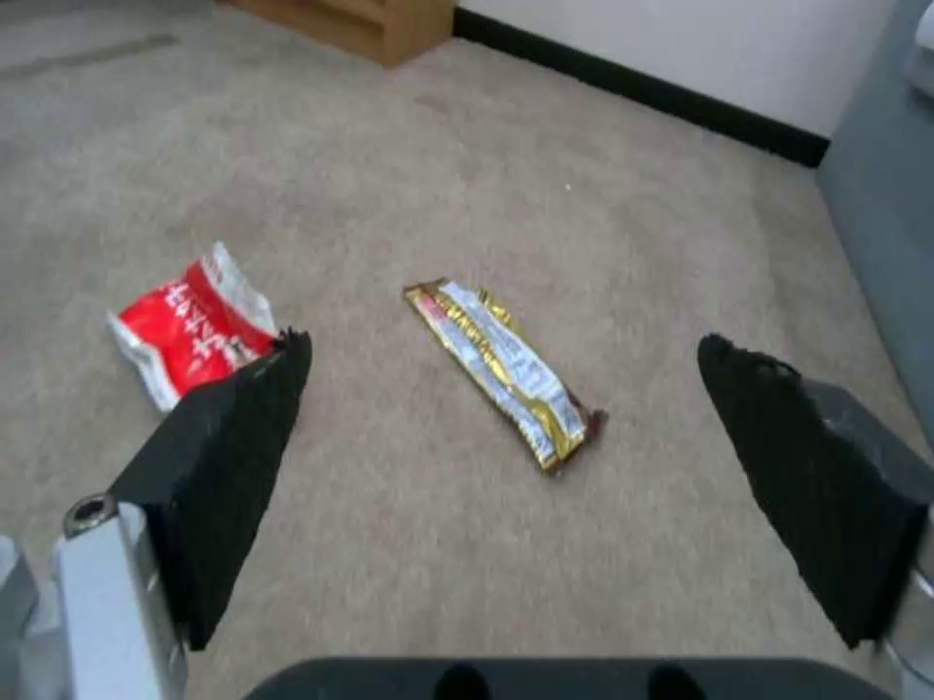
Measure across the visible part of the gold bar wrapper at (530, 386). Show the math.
Real span ≈ 18.6 cm
Opposite edges: (445, 279), (578, 447)
Span in the image = √((578 - 445)² + (447 - 279)²) = 214 px
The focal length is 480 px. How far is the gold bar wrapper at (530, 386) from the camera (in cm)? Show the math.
Depth = focal length × real span / span in the image = 480 × 18.6 / 214 = 41.7 cm
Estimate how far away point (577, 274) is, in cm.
54.4
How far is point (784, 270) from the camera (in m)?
0.647
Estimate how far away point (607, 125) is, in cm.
90.3
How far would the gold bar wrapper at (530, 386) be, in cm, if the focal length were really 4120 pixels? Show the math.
Depth = focal length × real span / span in the image = 4120 × 18.6 / 214 = 358.1 cm
